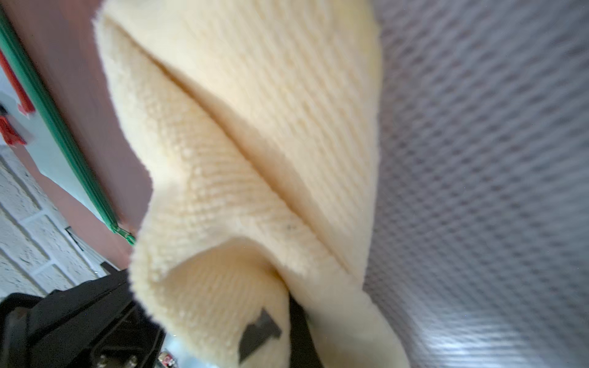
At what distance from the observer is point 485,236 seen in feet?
0.168

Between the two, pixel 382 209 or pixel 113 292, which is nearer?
pixel 382 209

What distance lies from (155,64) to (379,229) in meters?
0.080

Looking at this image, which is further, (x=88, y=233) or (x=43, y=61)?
(x=88, y=233)

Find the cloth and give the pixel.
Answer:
(255, 127)

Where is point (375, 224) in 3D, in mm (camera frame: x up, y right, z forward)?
(-13, 29, 66)

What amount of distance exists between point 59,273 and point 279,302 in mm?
769

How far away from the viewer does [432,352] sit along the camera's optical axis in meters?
0.079

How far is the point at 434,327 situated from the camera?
73 millimetres

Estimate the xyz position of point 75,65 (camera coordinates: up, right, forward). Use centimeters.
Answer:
(6.0, -11.6, 11.4)

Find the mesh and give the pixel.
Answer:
[478, 159]

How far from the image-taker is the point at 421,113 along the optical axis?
4.6cm

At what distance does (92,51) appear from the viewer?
10.0cm

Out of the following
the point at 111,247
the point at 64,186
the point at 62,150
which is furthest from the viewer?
the point at 111,247

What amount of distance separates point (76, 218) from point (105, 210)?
9.52 inches

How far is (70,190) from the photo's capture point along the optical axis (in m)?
0.254

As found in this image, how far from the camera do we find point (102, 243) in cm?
33.4

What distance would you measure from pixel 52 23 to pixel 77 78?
0.96 inches

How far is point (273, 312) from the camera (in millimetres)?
68
